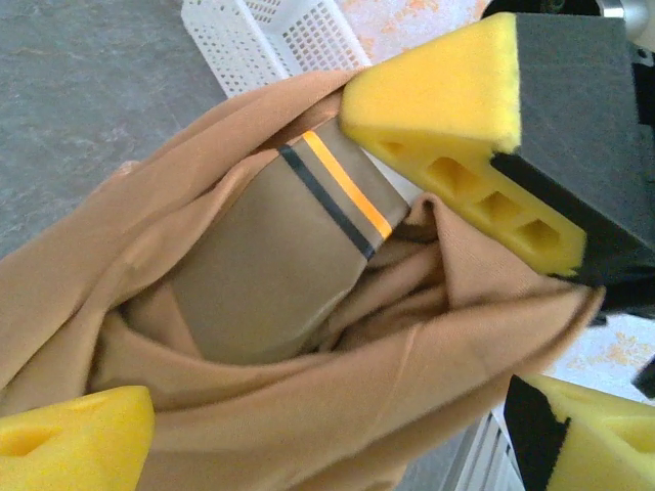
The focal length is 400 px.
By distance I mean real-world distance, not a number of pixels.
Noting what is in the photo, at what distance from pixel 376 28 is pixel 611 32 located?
1.954 ft

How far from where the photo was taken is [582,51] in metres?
0.087

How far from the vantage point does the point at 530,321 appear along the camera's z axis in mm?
94

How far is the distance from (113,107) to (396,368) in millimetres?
377

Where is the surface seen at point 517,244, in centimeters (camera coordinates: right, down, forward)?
(4.6, 0.0, 9.4)

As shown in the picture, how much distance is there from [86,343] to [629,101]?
0.137 meters

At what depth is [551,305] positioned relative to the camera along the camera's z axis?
0.097 m

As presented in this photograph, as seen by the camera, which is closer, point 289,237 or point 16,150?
point 289,237

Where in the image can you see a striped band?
(338,195)

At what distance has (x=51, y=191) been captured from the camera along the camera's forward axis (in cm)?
29.5

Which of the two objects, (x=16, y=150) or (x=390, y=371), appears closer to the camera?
(x=390, y=371)

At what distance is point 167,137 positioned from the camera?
39.7 cm

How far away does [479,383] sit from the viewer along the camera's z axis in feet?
0.308

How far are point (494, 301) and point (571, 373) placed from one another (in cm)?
61.3

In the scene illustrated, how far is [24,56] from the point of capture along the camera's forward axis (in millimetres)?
322

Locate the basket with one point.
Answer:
(267, 35)

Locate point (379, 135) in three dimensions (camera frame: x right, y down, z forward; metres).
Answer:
(0.012, -0.024, 0.086)

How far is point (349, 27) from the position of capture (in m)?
0.607

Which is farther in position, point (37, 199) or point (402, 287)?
point (37, 199)
